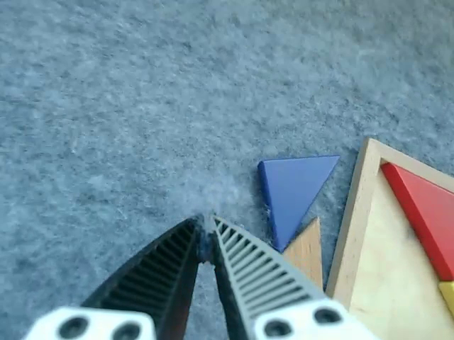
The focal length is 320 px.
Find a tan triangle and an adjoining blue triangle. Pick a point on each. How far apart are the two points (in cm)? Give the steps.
Tan triangle: at (303, 253), depth ~ 15.4 cm
Adjoining blue triangle: at (292, 182), depth ~ 16.4 cm
Difference in the image plane ~ 3.4 cm
Depth difference = 16.4 - 15.4 = 1.0 cm
Straight-line distance = sqrt(difference in the image plane**2 + depth difference**2) = sqrt(3.4**2 + 1.0**2) = 3.5 cm
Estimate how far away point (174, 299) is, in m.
0.088
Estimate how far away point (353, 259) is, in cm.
15.9
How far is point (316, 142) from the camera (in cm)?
18.5
